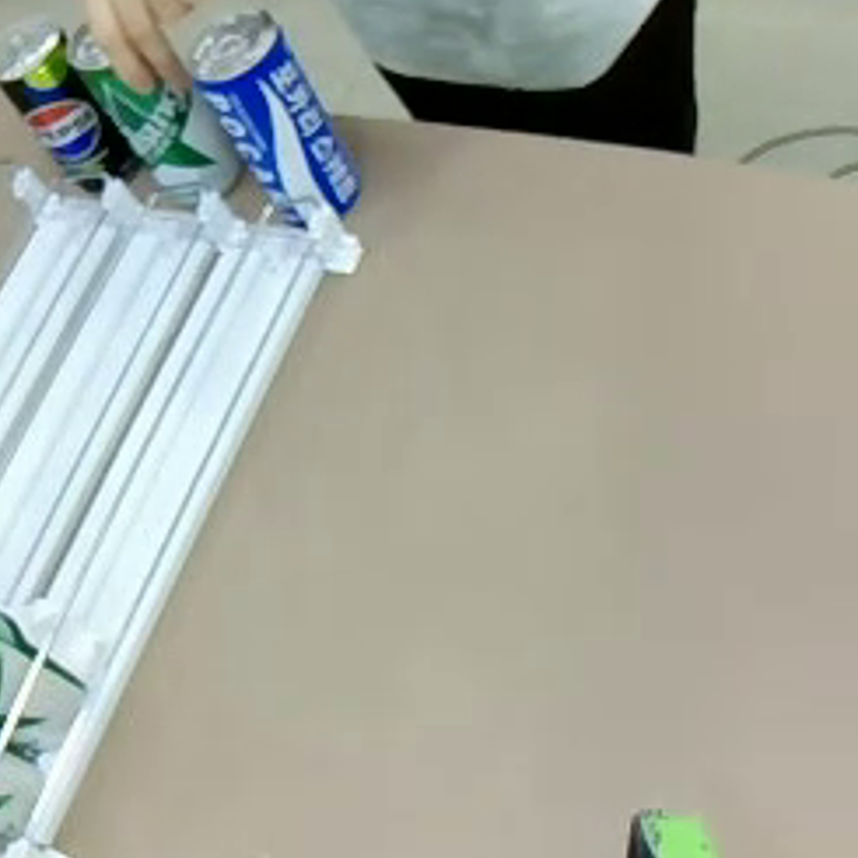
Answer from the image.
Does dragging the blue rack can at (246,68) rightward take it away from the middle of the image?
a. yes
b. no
b

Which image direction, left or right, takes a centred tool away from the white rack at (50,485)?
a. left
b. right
b

